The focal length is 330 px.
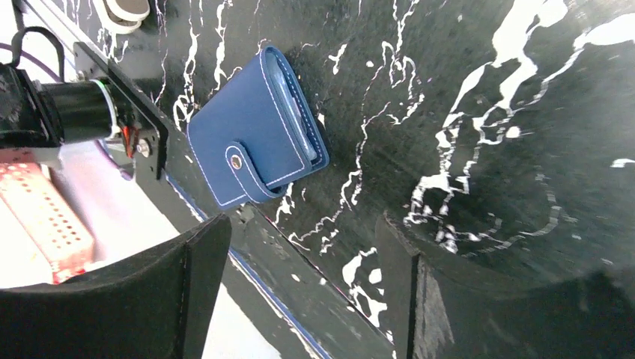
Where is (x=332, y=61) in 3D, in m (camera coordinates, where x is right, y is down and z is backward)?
(0.007, -0.065, -0.173)

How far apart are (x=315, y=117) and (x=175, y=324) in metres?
0.134

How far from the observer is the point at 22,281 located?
615mm

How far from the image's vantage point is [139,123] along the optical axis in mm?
333

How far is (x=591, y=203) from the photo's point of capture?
120 millimetres

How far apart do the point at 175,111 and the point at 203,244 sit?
0.217 m

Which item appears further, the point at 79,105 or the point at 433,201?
the point at 79,105

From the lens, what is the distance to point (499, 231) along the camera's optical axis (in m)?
0.144

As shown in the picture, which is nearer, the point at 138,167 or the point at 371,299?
the point at 371,299

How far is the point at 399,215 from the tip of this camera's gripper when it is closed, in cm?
5.8

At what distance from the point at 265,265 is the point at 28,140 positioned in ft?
0.776

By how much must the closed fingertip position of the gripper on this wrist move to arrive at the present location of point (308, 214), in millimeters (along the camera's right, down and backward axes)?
(2, 4, -70)

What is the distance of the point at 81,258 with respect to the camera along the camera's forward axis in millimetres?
621

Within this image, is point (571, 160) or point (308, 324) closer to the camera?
point (571, 160)

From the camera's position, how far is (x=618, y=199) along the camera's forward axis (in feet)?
0.378

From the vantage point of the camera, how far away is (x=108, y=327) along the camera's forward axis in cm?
6.0

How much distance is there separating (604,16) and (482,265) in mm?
107

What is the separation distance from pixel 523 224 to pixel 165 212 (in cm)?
34.9

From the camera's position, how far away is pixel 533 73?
0.120 meters

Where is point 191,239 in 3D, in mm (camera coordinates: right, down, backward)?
(-42, 19, -107)

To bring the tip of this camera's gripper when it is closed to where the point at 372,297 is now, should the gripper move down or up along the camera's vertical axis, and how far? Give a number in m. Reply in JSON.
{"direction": "down", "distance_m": 0.055}

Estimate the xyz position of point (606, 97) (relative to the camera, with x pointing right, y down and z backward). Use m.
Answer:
(0.098, -0.029, -0.110)

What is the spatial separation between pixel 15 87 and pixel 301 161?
0.909 feet

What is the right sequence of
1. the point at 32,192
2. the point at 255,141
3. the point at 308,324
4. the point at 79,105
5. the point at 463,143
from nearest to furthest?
the point at 463,143 → the point at 255,141 → the point at 308,324 → the point at 79,105 → the point at 32,192

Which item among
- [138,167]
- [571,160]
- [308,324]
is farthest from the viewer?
[138,167]

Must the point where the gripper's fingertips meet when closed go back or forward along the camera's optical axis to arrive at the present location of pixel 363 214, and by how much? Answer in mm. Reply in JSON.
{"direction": "forward", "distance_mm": 41}

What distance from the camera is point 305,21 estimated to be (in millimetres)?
176
